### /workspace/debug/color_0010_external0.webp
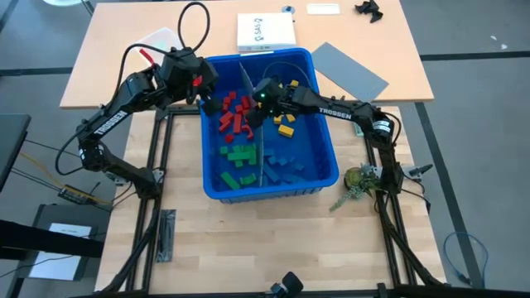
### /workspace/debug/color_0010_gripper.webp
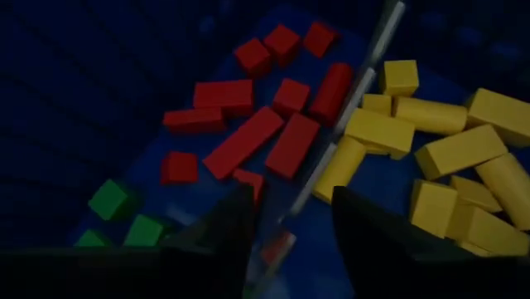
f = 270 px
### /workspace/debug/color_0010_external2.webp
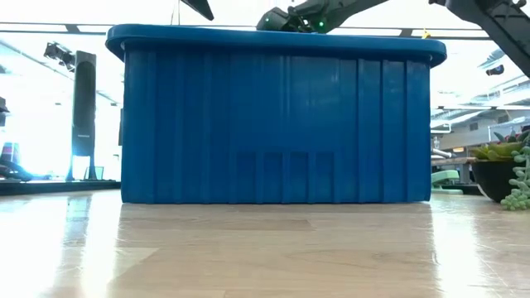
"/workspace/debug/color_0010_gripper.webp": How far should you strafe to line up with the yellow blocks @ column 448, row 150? About 149 millimetres right, I think.
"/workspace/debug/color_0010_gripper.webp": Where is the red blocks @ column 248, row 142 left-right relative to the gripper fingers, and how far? My estimate is 30 millimetres left.
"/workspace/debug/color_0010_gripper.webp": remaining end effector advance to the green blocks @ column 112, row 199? I'd say 132 millimetres.
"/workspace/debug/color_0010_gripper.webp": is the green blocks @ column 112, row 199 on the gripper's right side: no
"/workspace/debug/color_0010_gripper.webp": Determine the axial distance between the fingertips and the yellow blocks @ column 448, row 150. 124 millimetres from the fingertips.
